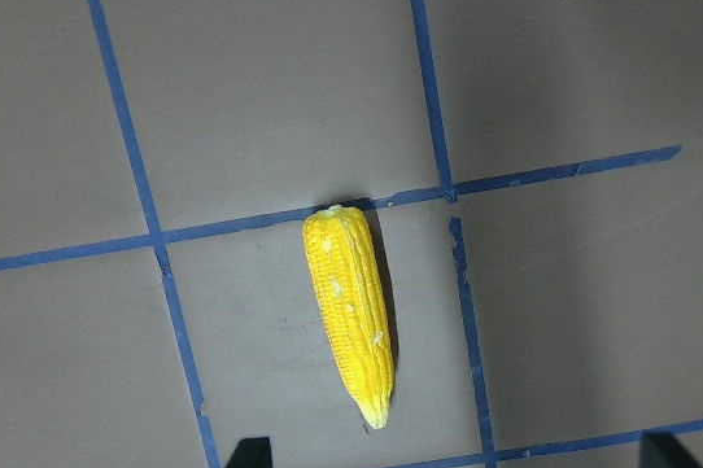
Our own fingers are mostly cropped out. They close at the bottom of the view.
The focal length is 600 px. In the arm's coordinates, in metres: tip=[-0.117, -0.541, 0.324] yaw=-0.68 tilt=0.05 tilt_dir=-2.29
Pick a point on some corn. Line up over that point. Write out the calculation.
Corn: pixel (336, 232)
Spot straight below the gripper: (423, 239)
Offset right in the image ≈ -0.064 m
Offset up in the image ≈ 0.014 m
Image right, in the arm's axes = (cos(yaw), sin(yaw)) = (cos(-0.68), sin(-0.68)) = (0.778, -0.629)
Image up, in the arm's axes = (-sin(yaw), cos(yaw)) = (0.629, 0.778)
Move = offset right * image right + offset up * image up = -0.064 * (0.778, -0.629) + 0.014 * (0.629, 0.778) = (-0.041, 0.051) m
Goal = tip + move = (-0.117, -0.541) + (-0.041, 0.051) = (-0.158, -0.490) m
Length of the move = sqrt((-0.041)^2 + 0.051^2) = 0.065 m
Lined up already (within 0.02 m)? 0.065 >= 0.02, so no
